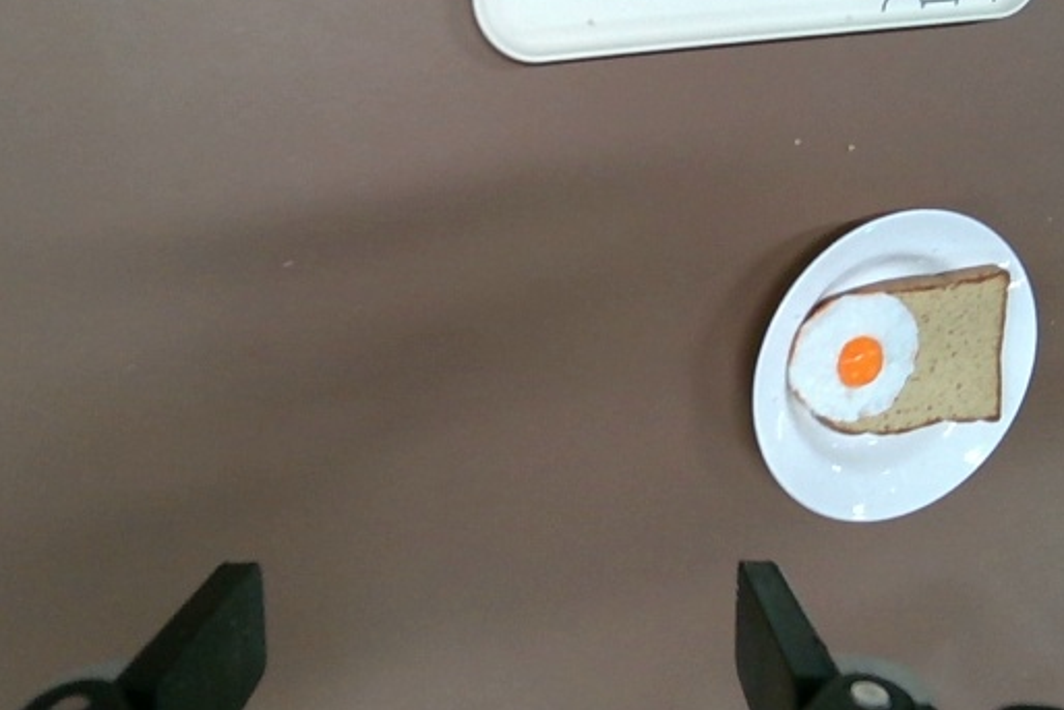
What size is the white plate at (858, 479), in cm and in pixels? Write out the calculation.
Real size ≈ 22.3 cm
Opposite edges: (779, 480), (1011, 249)
Apparent size = √((1011 - 779)² + (480 - 249)²) = 327 px
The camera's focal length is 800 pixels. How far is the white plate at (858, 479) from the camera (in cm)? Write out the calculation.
Depth = focal length × real size / apparent size = 800 × 22.3 / 327 = 54.6 cm
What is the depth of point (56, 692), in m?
0.105
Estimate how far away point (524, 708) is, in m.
0.561
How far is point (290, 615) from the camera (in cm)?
49.6
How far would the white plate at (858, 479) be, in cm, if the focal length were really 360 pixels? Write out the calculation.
Depth = focal length × real size / apparent size = 360 × 22.3 / 327 = 24.6 cm
